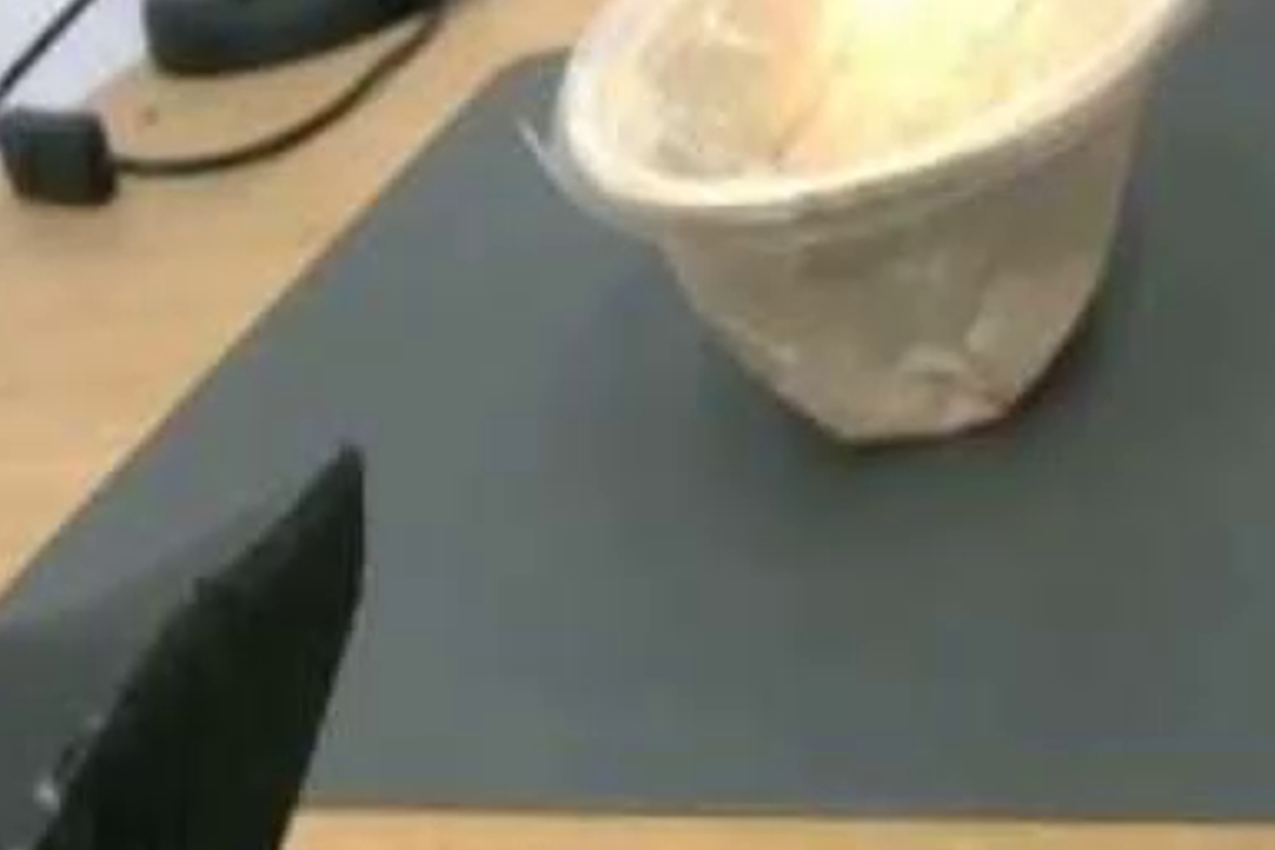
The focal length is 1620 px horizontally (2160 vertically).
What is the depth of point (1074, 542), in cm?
33.8
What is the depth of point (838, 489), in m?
0.368
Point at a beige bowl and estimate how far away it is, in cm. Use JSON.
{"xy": [928, 174], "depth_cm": 30.4}
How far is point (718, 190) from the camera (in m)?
0.307
